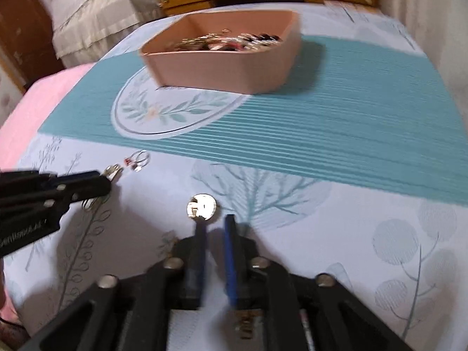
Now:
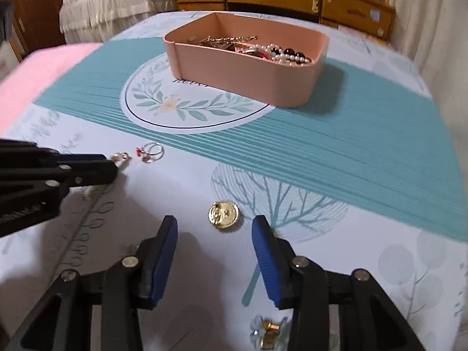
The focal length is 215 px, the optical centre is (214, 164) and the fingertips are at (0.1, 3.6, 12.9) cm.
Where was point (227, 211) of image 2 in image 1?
[205, 204]
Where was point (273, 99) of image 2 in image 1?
[248, 88]
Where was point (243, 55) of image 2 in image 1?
[213, 52]
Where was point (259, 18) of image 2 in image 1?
[230, 11]
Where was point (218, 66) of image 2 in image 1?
[193, 67]
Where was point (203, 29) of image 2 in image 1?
[179, 34]
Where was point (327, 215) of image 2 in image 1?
[308, 196]
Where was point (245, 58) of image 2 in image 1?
[215, 54]
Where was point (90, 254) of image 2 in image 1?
[93, 258]
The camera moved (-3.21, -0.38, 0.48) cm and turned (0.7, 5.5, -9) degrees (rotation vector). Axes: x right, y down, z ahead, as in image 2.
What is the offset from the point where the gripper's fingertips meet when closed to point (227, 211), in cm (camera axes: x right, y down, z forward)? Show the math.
In image 1: (205, 204)
Lens distortion: small
Corrected for the turn = (205, 204) rotated by (-0.7, -5.5, 9) degrees = (178, 204)
Disparity in x = 178 − 227 = -49 px
Pixels from centre = 178 − 214 = -36 px
Depth = (focal length × move right − pixels from centre × move ahead) ÷ disparity = (215 × (-3.21) − (-36) × 0.48) ÷ (-49) = (-690.15 − (-17.28)) ÷ (-49) = -672.87 ÷ (-49) = 13.7 cm
Right of the camera = (x − centre x) × depth ÷ focal length = (227 − 214) × 13.7 ÷ 215 = 0.8 cm
Down from the camera = (y − centre y) × depth ÷ focal length = (211 − 164) × 13.7 ÷ 215 = 3.0 cm
From the fingertips = (right, down, depth) − fingertips = (0.8, 3.0, 13.7) − (0.1, 3.6, 12.9) = (0.7, -0.6, 0.8) cm
Between the fingers? maybe
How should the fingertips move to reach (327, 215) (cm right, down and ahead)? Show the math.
In image 1: (308, 196)
Lens distortion: too large to triangulate
Depth by eye ≈ 12.7 cm
Right of the camera ≈ 7.6 cm
Down from the camera ≈ 3.4 cm
From the fingertips = (right, down, depth) − fingertips = (7.6, 3.4, 12.7) − (0.1, 3.6, 12.9) = (7.5, -0.2, -0.2) cm
Between the fingers? no
